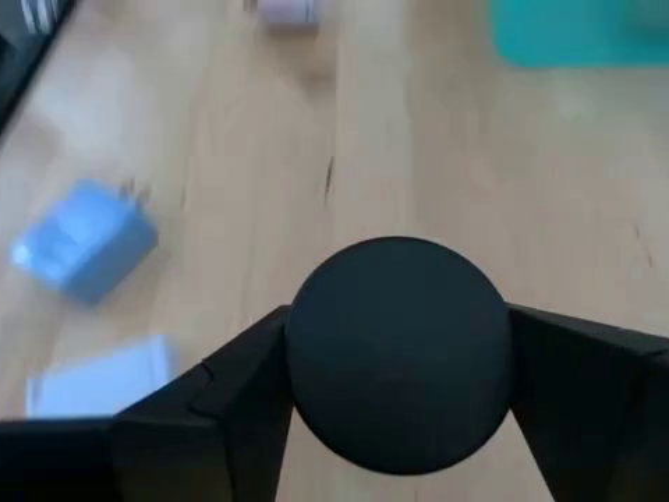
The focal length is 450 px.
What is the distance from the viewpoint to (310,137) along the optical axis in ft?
0.953

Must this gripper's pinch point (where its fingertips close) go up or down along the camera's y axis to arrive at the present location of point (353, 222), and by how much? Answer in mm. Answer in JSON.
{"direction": "up", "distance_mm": 34}

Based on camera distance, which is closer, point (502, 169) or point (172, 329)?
point (172, 329)

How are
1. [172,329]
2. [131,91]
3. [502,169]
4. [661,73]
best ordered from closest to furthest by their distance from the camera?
[172,329]
[502,169]
[661,73]
[131,91]

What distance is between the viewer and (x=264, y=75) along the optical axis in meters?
0.327

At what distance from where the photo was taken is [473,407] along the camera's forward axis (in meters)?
0.080

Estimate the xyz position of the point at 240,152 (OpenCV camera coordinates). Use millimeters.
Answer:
(-60, -63, 291)

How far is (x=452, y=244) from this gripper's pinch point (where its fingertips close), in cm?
13.9

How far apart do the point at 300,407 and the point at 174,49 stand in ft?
1.157

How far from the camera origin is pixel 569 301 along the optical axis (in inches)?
8.43

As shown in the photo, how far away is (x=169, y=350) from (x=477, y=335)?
181 mm

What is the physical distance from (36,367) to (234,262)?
10.9 cm

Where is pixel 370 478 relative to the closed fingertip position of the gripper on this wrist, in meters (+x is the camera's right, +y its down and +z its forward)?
(-0.001, 0.076, 0.078)

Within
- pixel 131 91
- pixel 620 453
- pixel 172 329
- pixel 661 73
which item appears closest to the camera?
pixel 620 453

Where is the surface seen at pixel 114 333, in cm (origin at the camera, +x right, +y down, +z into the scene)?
(-11.1, 4.2, 23.5)

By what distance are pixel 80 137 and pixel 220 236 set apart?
14.3 centimetres

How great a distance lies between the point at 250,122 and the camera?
305 mm

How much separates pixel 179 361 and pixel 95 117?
0.666 ft

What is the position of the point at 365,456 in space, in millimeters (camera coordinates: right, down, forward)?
(6, 36, 79)

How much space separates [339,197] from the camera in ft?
0.863

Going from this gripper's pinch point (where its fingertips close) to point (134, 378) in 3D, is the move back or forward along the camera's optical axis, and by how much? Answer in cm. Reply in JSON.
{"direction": "forward", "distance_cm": 9.5}

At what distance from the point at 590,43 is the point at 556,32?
25 mm

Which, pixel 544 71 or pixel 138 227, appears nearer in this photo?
pixel 138 227

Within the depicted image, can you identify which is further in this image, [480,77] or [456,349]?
[480,77]

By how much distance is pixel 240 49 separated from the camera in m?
0.348

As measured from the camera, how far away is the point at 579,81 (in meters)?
0.289

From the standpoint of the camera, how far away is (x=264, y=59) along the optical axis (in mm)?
338
